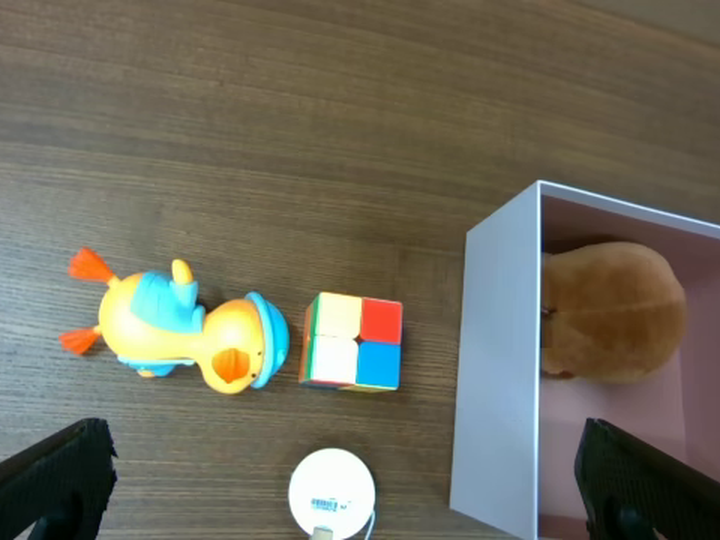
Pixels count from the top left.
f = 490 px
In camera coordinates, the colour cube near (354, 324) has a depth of 275 mm.
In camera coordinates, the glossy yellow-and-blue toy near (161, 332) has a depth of 252 mm.
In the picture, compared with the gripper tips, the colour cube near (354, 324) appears higher.
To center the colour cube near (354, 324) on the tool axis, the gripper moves 5 mm right and 76 mm down.
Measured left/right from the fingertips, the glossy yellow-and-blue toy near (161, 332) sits 96 mm left.
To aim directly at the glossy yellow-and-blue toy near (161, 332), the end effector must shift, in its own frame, down.
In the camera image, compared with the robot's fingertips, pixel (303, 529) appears lower.
